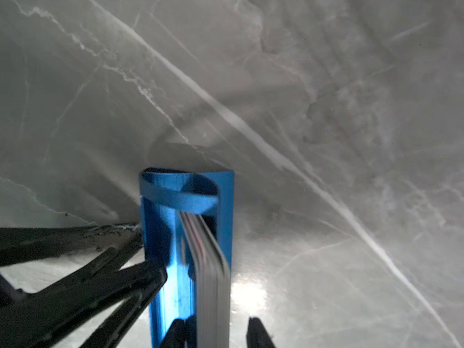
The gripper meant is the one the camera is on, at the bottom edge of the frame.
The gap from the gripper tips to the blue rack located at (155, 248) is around 1.8 inches.
